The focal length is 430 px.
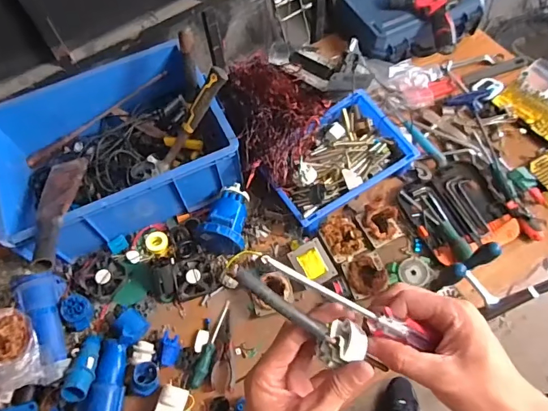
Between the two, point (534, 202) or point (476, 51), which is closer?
point (534, 202)

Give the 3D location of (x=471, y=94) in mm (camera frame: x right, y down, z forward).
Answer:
(516, -291, 1118)

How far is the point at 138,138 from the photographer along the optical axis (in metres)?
1.017

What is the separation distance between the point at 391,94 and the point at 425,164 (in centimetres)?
21.0

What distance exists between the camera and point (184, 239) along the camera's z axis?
0.946 m

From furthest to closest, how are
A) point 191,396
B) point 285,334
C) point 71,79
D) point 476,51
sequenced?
point 476,51, point 71,79, point 191,396, point 285,334

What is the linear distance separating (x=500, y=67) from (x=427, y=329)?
1101mm

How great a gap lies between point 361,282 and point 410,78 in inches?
22.09

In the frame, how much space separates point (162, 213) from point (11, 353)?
0.375 meters

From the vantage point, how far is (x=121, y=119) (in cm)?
104.4

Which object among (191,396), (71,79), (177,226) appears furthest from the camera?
(71,79)

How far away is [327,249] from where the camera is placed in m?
0.904

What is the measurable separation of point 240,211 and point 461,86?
69.0 centimetres

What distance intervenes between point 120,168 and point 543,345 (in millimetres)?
1525

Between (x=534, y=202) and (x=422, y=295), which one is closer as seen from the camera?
(x=422, y=295)

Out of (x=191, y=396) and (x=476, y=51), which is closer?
(x=191, y=396)

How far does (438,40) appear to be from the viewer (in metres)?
1.066

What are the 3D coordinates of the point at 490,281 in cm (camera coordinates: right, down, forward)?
(47.4, 16.6, 94.5)

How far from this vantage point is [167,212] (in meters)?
0.952

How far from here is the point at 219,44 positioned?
1.192m

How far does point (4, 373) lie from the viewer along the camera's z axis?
0.690 metres

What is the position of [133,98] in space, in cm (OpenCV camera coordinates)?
(-34.9, -26.8, 106.3)

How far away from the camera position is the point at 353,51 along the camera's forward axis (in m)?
1.080
